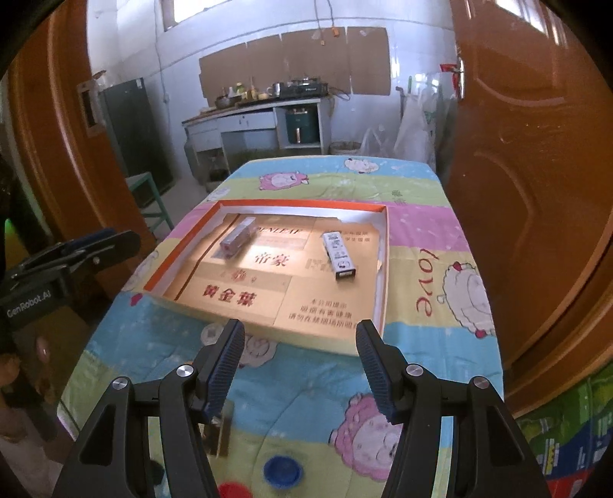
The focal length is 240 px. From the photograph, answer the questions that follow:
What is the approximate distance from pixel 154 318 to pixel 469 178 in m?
1.011

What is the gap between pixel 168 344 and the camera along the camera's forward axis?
0.789 feet

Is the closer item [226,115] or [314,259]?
[314,259]

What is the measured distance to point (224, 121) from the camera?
1554 millimetres

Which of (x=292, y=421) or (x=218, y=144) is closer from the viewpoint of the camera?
(x=292, y=421)

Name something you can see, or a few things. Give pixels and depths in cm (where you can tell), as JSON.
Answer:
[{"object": "shallow orange-rimmed cardboard tray", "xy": [385, 268], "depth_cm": 25.3}, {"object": "cloth-covered table", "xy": [441, 238], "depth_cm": 32.2}, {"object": "white small box", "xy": [339, 253], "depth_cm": 29.8}, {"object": "grey cap", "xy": [213, 333]}, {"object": "pinkish small box", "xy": [238, 238], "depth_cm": 34.0}, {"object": "blue cap", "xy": [282, 471]}]

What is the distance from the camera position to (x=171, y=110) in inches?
79.31

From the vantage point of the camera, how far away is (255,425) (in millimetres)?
171

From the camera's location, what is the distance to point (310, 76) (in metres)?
1.579

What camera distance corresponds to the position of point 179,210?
6.383 ft

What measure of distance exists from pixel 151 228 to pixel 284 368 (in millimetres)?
1760

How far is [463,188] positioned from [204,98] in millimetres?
2455

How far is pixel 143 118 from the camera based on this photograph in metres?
1.851

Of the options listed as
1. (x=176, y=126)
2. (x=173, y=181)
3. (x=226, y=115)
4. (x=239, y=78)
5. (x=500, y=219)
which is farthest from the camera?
(x=173, y=181)

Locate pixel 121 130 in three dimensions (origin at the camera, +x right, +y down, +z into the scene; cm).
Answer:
(-185.4, -135.4, 160.5)

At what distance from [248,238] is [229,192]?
0.219 m

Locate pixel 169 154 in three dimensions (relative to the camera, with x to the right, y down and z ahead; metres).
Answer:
(-1.657, -1.353, 2.413)

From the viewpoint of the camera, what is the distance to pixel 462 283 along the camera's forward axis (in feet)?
0.834
